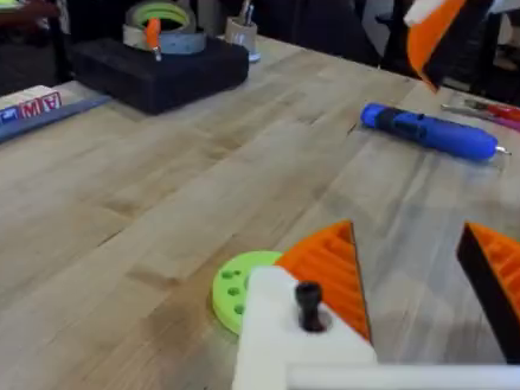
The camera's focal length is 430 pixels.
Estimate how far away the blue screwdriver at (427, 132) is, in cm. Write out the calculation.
Real size ≈ 23.8 cm
Edge pixels: (362, 116), (509, 152)
Size in the image = sqrt((509 - 362)^2 + (152 - 116)^2) = 151 px
Depth = focal length * real size / size in the image = 430 * 23.8 / 151 = 67.8 cm
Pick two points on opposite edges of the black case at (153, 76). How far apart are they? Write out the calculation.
Real size ≈ 26.5 cm
Edge pixels: (76, 77), (247, 75)
Size in the image = sqrt((247 - 76)^2 + (77 - 75)^2) = 171 px
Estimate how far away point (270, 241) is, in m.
0.43
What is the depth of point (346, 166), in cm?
58.0
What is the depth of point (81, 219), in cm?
42.0
